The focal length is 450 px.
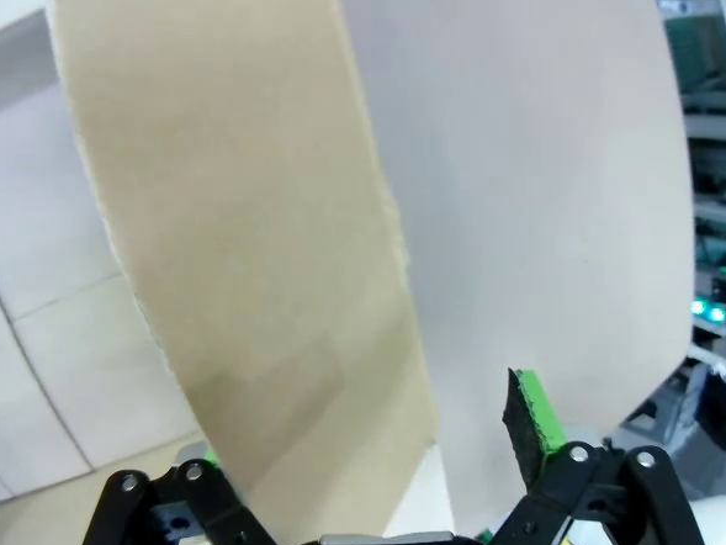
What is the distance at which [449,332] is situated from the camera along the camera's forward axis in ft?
1.142

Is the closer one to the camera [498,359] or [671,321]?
[498,359]

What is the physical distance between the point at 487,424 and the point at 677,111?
1.359 ft

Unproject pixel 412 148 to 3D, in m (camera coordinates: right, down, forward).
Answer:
(0.034, -0.085, 0.300)

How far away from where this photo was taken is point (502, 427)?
0.400 m

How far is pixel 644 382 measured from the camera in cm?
49.2

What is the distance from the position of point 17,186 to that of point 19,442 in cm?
17.8

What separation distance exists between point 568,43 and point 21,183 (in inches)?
16.77

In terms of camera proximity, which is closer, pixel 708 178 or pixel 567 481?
pixel 567 481

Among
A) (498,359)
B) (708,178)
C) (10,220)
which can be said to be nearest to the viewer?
(10,220)

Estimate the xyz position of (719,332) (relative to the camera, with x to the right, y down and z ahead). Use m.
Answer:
(1.448, 0.233, 1.406)

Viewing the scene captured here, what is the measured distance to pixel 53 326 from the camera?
0.771ft

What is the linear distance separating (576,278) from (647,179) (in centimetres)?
14.8

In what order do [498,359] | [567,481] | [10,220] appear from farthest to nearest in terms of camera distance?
[498,359] > [10,220] > [567,481]

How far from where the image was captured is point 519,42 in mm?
311

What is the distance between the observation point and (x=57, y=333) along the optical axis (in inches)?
9.32

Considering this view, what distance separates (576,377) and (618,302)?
9.3 centimetres

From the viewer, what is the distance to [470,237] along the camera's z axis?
33.4 centimetres

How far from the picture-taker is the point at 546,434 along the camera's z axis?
4.16 inches

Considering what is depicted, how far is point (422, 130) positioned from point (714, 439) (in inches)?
80.93

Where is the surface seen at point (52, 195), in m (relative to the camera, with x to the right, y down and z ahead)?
(-0.184, -0.047, 0.219)

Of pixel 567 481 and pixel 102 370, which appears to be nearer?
pixel 567 481

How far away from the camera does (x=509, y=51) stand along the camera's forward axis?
310 millimetres
